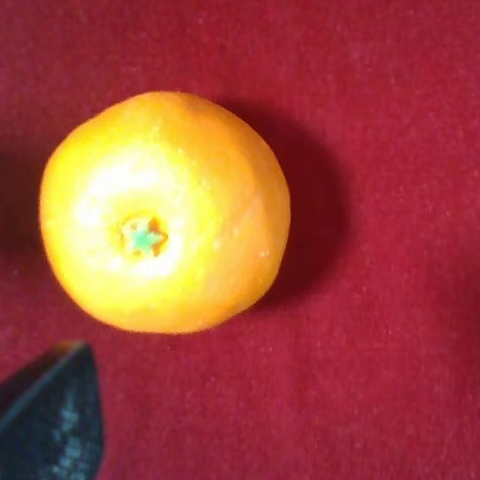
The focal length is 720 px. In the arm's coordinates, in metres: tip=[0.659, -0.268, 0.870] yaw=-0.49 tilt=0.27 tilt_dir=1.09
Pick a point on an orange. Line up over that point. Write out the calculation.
Orange: at (166, 194)
Where the gripper would land: (360, 240)
Error right in the image ≈ -0.057 m
Error up in the image ≈ 0.023 m
Image right, in the arm's axes = (cos(yaw), sin(yaw)) = (cos(-0.49), sin(-0.49)) = (0.882, -0.471)
Image up, in the arm's axes = (-sin(yaw), cos(yaw)) = (0.471, 0.882)
Move = error right · image right + error up · image up = -0.057 · (0.882, -0.471) + 0.023 · (0.471, 0.882) = (-0.039, 0.047) m
Goal = tip + move = (0.659, -0.268) + (-0.039, 0.047) = (0.620, -0.221) m
Length of the move = √((-0.039)² + 0.047²) = 0.061 m
Lined up before moving (within 0.02 m)? 0.061 ≥ 0.02, so no
